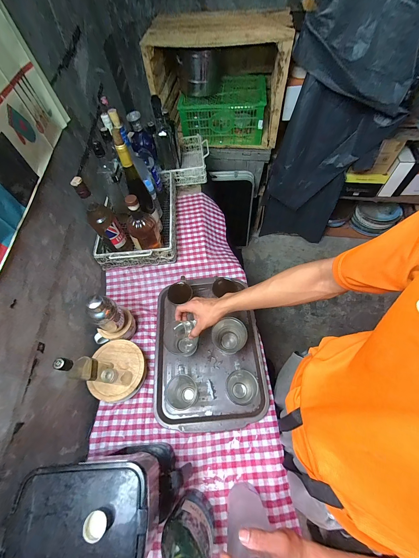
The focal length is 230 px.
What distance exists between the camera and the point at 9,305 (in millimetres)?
421

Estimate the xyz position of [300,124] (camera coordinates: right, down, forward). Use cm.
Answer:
(42.2, -72.1, 105.4)

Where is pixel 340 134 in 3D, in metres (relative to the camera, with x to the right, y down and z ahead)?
(0.597, -0.662, 1.036)

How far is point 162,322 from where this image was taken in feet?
2.328

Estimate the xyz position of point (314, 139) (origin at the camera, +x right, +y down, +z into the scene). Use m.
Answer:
(0.501, -0.665, 1.078)

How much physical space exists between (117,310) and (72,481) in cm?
34.7

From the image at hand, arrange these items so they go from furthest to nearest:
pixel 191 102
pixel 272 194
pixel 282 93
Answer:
pixel 272 194 > pixel 191 102 > pixel 282 93

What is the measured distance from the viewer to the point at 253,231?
64.29 inches

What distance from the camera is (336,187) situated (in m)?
1.301

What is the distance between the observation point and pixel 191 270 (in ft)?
2.593

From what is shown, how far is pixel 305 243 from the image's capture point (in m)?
1.639

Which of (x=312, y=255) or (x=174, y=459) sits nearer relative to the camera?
(x=174, y=459)

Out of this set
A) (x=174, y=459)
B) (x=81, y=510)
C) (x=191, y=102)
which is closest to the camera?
(x=81, y=510)

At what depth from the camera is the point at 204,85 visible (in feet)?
3.360

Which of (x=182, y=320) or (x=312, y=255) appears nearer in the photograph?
(x=182, y=320)

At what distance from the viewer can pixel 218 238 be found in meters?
0.893

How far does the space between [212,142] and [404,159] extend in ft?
3.146

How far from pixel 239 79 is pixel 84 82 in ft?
2.374

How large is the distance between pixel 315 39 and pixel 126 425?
1356mm

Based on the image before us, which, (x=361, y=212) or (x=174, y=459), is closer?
(x=174, y=459)

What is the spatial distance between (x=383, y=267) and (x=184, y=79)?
120.1cm

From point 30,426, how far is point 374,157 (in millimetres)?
1617

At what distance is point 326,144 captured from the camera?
42.92 inches
